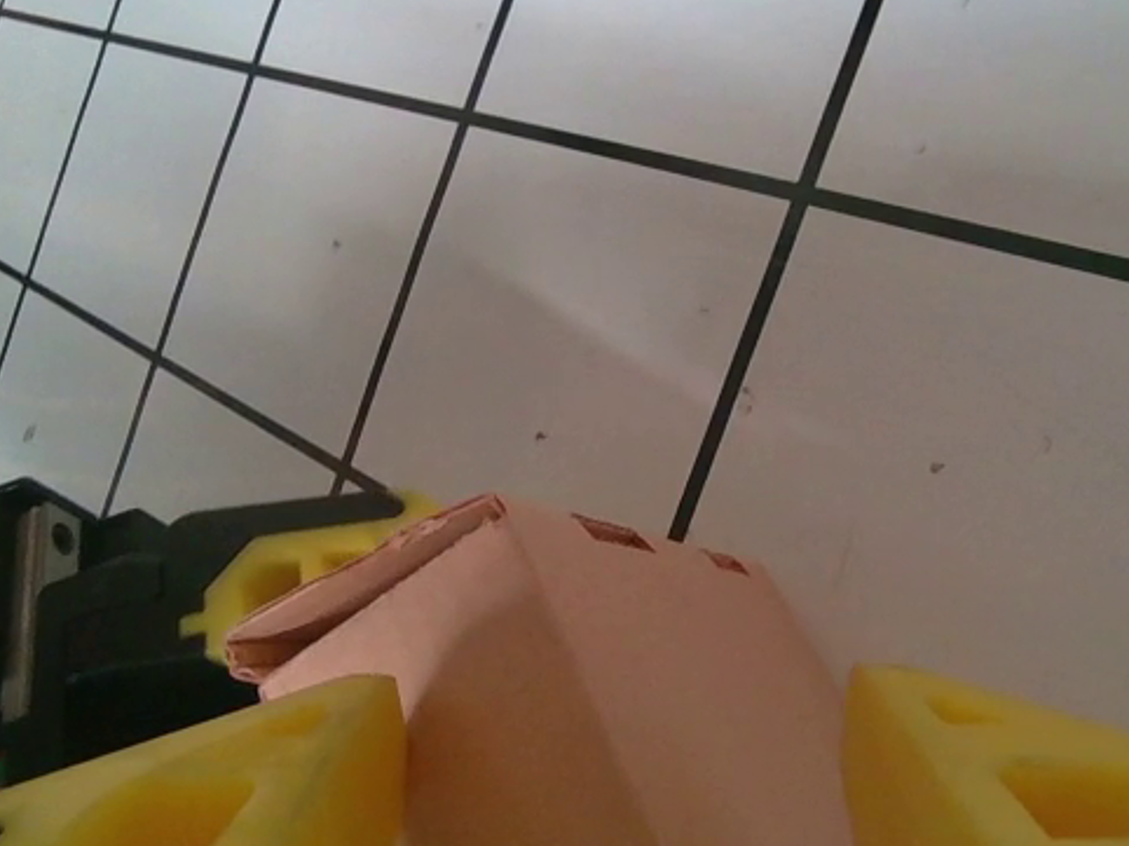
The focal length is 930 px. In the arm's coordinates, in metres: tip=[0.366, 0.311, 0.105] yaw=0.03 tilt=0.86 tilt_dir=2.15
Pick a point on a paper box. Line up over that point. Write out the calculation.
Paper box: pixel (579, 626)
Spot straight below the gripper: (621, 719)
Error right in the picture ≈ -0.008 m
Error up in the picture ≈ 0.009 m
Picture right, in the arm's axes = (cos(yaw), sin(yaw)) = (cos(0.03), sin(0.03)) = (1.000, 0.030)
Picture up, in the arm's axes = (-sin(yaw), cos(yaw)) = (-0.030, 1.000)
Move = error right · picture right + error up · picture up = -0.008 · (1.000, 0.030) + 0.009 · (-0.030, 1.000) = (-0.008, 0.009) m
New position = tip + move = (0.366, 0.311) + (-0.008, 0.009) = (0.358, 0.320) m
Distance to move = √((-0.008)² + 0.009²) = 0.012 m
Lined up already (within 0.02 m)? 0.012 < 0.02, so yes
